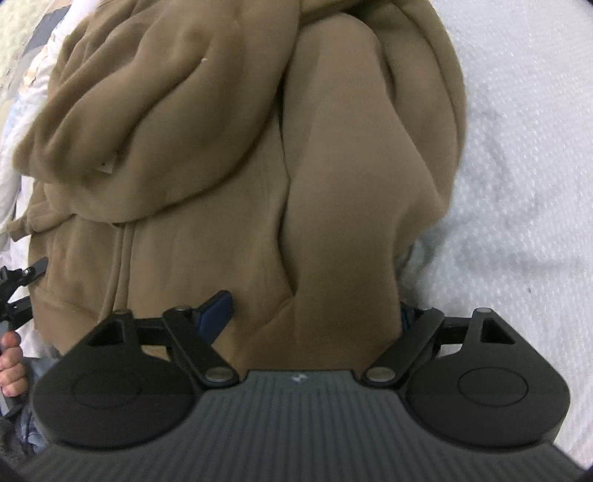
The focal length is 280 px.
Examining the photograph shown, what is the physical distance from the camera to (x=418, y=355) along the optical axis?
6.7 centimetres

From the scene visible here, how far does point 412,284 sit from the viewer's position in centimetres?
14.8

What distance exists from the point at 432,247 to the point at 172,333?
13.8 cm

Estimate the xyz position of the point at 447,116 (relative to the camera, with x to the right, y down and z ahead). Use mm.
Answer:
(78, -64, 127)

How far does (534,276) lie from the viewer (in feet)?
0.399

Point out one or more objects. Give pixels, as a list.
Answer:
- patterned pillow (26, 71)

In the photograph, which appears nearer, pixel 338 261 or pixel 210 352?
pixel 210 352

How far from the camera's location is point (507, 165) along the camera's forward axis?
0.451 ft

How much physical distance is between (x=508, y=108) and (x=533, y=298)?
0.128 m

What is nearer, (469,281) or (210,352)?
(210,352)

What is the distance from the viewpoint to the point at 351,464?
3.4 cm

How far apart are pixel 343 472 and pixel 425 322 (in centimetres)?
6.3

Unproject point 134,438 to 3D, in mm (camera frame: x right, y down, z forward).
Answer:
(-31, 37, 33)

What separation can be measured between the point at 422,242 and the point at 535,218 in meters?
0.078

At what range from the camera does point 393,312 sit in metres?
0.098

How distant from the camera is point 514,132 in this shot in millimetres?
138

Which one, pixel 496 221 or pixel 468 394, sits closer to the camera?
pixel 468 394

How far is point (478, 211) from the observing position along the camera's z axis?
0.140 m
